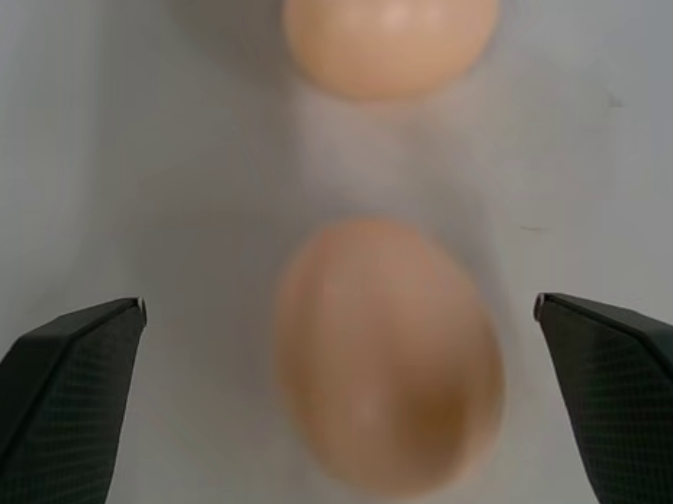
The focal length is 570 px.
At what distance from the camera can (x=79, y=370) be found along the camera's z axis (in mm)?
71

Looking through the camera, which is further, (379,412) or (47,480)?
(379,412)

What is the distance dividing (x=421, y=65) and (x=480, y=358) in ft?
0.263

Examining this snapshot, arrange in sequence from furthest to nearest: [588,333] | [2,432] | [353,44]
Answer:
[353,44] > [588,333] > [2,432]

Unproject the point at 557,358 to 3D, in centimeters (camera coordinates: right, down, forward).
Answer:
(3.7, 1.8, 9.7)

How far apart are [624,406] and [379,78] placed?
10.1 centimetres

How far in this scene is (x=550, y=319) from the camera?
0.099 metres

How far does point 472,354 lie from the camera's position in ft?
0.333

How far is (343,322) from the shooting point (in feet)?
0.331

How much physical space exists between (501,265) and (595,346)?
0.053m

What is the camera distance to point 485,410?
4.00 inches

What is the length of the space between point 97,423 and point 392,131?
0.104 m

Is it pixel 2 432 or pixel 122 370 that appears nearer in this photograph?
pixel 2 432

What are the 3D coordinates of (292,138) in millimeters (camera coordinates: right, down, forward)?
(-12, -30, 150)

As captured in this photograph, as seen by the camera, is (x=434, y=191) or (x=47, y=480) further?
(x=434, y=191)

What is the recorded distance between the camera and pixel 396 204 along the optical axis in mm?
145

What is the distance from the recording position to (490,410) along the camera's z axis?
105 millimetres

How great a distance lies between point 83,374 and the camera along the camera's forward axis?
0.240ft

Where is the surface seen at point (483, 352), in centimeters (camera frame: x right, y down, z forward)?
(2.7, 1.8, 10.4)

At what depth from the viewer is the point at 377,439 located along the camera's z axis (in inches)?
3.76

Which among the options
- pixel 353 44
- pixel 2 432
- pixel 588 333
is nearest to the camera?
pixel 2 432

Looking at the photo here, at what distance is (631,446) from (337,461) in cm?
4.6

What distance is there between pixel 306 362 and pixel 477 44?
0.100m
